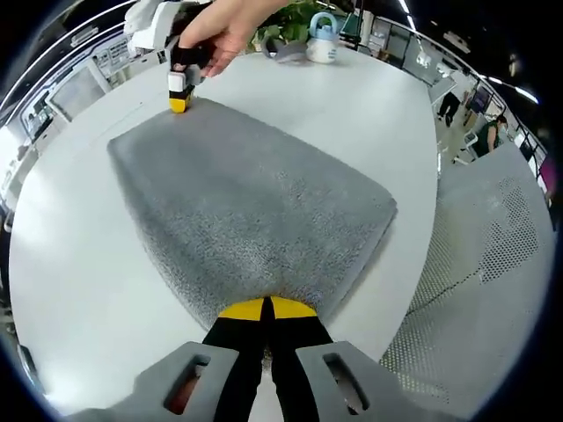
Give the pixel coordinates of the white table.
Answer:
(79, 255)

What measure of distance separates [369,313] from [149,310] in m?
0.175

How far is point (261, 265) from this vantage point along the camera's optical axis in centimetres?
11.9

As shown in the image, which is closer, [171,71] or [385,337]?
[385,337]

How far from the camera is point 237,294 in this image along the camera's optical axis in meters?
0.108

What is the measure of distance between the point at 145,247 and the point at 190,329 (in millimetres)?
77

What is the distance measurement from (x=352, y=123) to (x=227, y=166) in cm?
20.8

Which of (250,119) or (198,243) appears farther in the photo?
(250,119)

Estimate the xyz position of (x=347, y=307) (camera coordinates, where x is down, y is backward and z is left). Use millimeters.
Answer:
(71, -122, -55)

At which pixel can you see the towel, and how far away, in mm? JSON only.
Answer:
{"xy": [255, 220], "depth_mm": 137}

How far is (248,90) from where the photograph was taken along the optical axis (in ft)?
0.978

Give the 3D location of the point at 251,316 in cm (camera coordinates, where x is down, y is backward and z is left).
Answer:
(5.2, -8.4, 1.3)

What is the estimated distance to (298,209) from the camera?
14.3 cm

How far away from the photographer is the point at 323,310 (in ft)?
0.342

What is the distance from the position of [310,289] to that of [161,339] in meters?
0.120

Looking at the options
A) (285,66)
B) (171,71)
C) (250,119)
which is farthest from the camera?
(285,66)

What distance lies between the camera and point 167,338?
0.326ft

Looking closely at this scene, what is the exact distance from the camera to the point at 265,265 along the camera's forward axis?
119 mm

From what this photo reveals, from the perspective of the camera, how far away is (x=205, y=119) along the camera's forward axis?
212mm
